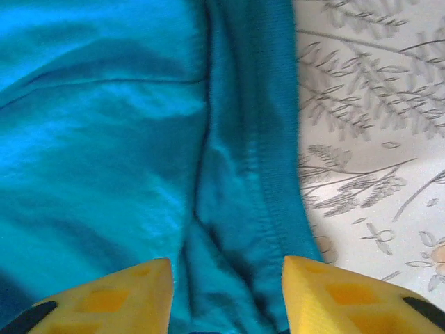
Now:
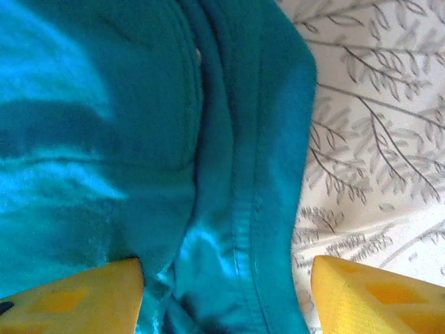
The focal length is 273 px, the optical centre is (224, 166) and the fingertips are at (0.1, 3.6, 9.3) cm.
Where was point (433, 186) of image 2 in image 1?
[434, 123]
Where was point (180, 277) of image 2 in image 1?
[203, 199]
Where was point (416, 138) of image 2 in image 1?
[404, 74]
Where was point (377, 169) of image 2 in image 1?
[372, 106]
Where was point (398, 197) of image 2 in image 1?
[400, 133]
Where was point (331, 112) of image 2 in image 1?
[320, 56]
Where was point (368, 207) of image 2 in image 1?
[371, 144]
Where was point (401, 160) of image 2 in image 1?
[395, 96]
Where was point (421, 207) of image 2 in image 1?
[428, 145]
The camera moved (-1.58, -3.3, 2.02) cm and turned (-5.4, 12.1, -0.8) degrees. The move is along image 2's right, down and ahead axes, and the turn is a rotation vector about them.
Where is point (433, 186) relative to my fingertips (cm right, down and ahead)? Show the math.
Match in image 1: (434, 123)
Lens distortion: small
With the camera's turn undone = (434, 123) rotated by (5.4, -12.1, 0.8) degrees = (357, 105)
Shift in y = 105 - 186 = -81 px
Pixels from centre = 105 - 166 = -61 px
Depth = (focal length * move down - pixels from centre * move ahead) / shift = (273 * (-3.3) - (-61) * 2.02) / (-81) = (-900.9 - (-123.22)) / (-81) = -777.68 / (-81) = 9.6 cm
Right of the camera ≈ 7.5 cm
Down from the camera ≈ 0.7 cm
Offset = (right, down, depth) - fingertips = (7.5, 0.7, 9.6) - (0.1, 3.6, 9.3) = (7.4, -2.9, 0.3) cm
Between the fingers? no
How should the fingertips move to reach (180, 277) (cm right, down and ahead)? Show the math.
Match in image 1: (203, 199)
Lens distortion: small
With the camera's turn undone = (203, 199) rotated by (5.4, -12.1, 0.8) degrees = (143, 173)
Shift in y = 173 - 277 = -104 px
Pixels from centre = 173 - 166 = 7 px
Depth = (focal length * move down - pixels from centre * move ahead) / shift = (273 * (-3.3) - 7 * 2.02) / (-104) = (-900.9 - 14.14) / (-104) = -915.04 / (-104) = 8.8 cm
Right of the camera = (x - centre x) * depth / focal length = (180 - 224) * 8.8 / 273 = -1.4 cm
Down from the camera = (y - centre y) * depth / focal length = (277 - 166) * 8.8 / 273 = 3.6 cm
Offset = (right, down, depth) - fingertips = (-1.4, 3.6, 8.8) - (0.1, 3.6, 9.3) = (-1.5, 0.0, -0.5) cm
Between the fingers? yes
